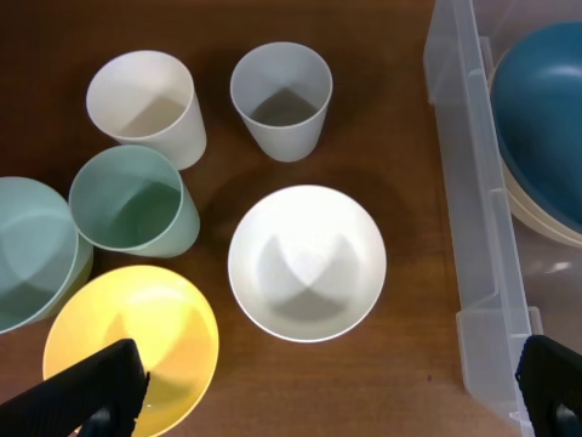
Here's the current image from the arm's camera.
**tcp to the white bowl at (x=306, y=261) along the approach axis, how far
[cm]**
22.2 cm along the approach axis.

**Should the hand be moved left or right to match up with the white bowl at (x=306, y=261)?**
Left!

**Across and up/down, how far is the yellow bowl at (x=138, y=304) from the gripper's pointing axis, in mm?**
Go 162 mm left and 132 mm down.

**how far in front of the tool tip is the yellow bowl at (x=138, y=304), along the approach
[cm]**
18.8 cm forward.

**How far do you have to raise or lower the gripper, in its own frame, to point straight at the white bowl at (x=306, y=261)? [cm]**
You'd move 11.2 cm down.

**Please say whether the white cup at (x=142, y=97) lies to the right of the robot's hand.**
no

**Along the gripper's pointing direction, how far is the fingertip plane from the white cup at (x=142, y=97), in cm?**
Roughly 27.5 cm.

